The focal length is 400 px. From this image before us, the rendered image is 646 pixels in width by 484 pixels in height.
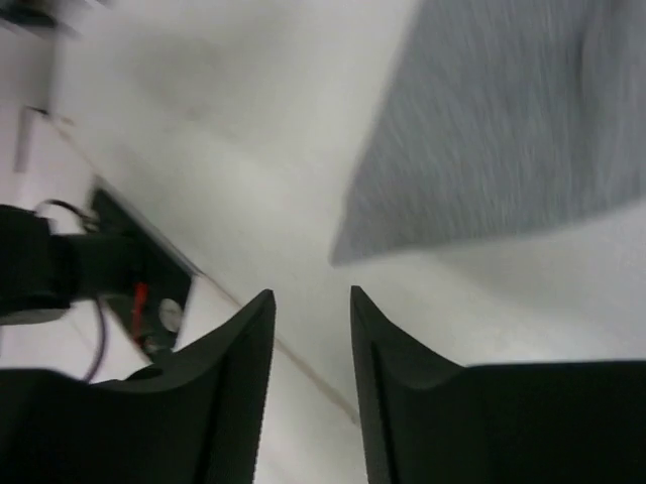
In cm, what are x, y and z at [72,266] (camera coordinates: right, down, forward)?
(-20.5, 1.7, 32.0)

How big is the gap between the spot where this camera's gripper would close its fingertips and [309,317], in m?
0.119

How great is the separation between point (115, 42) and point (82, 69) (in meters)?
0.072

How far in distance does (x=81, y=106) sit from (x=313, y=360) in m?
0.377

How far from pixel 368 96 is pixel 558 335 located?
156 millimetres

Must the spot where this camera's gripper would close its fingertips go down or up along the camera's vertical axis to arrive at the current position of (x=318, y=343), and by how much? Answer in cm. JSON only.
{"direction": "down", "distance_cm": 4.5}

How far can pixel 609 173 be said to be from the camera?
6.38 inches

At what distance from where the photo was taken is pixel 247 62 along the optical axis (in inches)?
10.88

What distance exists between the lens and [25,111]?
0.510m

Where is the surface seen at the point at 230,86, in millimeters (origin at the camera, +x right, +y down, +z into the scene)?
(-69, -116, 288)

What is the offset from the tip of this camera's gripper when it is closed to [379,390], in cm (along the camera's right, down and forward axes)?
(1.5, 0.9, -7.3)

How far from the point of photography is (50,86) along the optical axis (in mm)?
464

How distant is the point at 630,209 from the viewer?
0.160 metres

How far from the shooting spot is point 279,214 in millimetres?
271

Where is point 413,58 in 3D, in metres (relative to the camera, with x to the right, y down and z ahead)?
(0.046, -0.098, 0.206)

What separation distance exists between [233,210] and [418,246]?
0.483 feet

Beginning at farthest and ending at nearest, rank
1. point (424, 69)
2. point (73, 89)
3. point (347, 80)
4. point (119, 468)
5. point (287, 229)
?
point (73, 89)
point (287, 229)
point (347, 80)
point (424, 69)
point (119, 468)

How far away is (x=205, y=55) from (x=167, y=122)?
6.9 centimetres

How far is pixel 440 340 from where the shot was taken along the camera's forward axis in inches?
8.38

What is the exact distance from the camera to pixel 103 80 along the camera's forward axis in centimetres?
39.2

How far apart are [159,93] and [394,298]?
0.268 metres

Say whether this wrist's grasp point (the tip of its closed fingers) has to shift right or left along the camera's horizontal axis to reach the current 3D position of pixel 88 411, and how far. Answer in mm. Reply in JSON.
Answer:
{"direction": "left", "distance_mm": 20}

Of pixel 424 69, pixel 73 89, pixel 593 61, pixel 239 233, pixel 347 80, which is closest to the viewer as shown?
pixel 593 61

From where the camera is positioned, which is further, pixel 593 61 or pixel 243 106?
pixel 243 106

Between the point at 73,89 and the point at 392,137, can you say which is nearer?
the point at 392,137

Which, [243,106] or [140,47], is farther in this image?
[140,47]

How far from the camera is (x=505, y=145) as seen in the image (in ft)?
0.604
